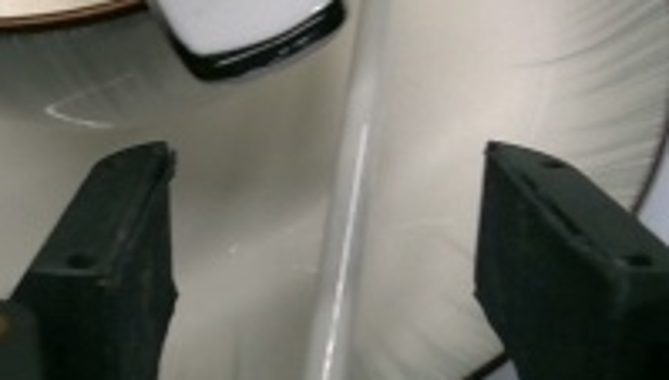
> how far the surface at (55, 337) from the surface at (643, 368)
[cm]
5.7 cm
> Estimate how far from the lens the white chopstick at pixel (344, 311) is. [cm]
11.5 cm
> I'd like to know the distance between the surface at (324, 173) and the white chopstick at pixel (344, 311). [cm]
4.7 cm
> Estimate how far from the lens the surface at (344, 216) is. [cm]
12.3 cm
